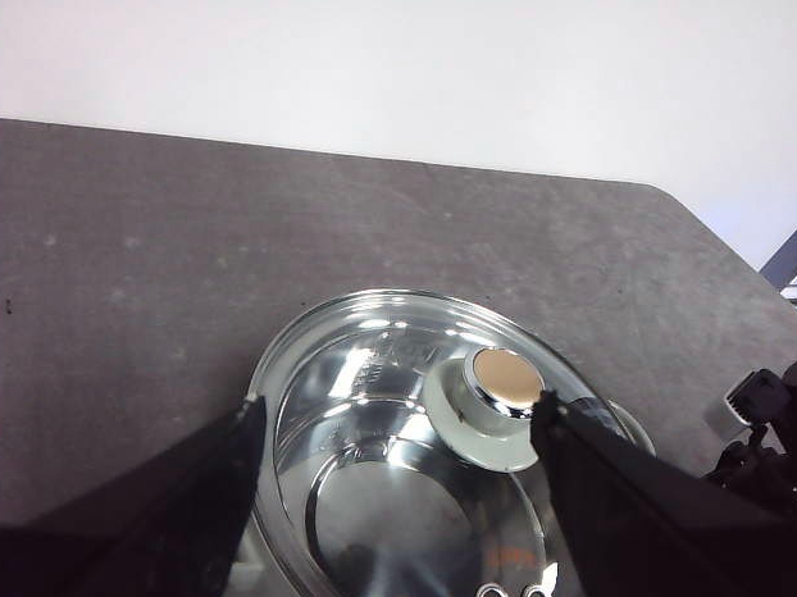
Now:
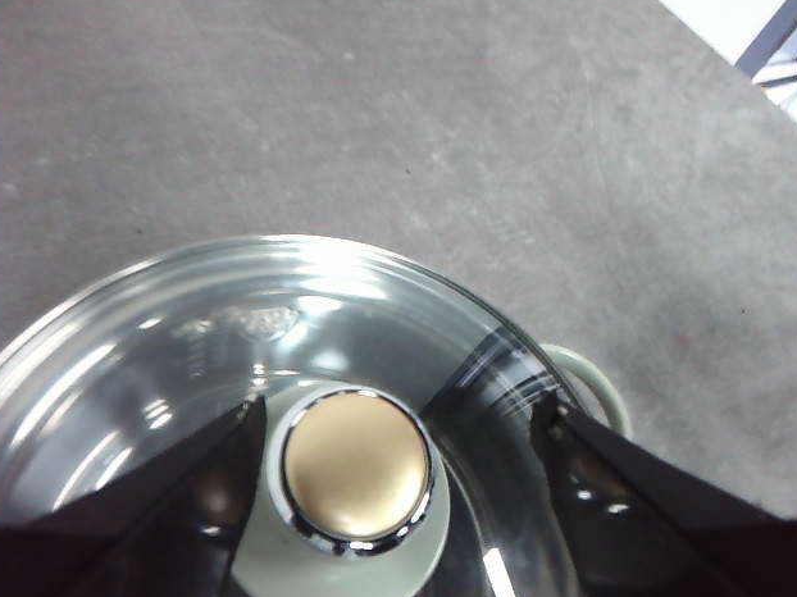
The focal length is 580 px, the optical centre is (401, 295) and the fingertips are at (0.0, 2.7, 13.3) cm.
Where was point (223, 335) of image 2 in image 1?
[391, 354]
